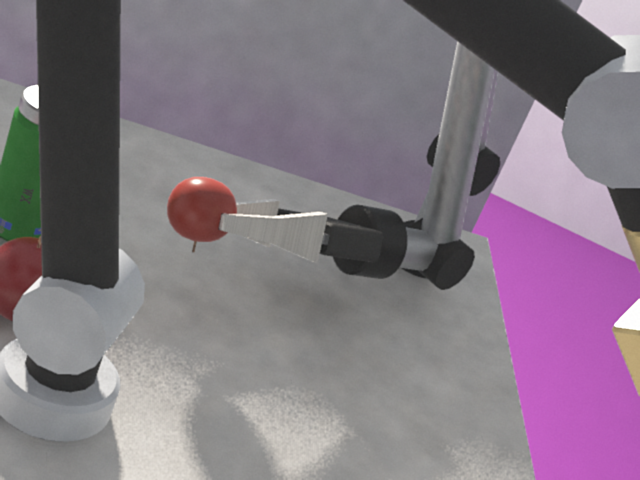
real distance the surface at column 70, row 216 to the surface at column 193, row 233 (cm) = 21.7
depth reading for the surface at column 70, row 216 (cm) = 87.4
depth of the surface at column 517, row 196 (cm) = 370.3
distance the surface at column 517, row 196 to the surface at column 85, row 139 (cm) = 294.6
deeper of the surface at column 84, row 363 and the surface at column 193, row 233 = surface at column 193, row 233
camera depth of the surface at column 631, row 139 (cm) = 72.7
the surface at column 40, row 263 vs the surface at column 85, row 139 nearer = surface at column 85, row 139
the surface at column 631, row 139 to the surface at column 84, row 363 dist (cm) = 41.7
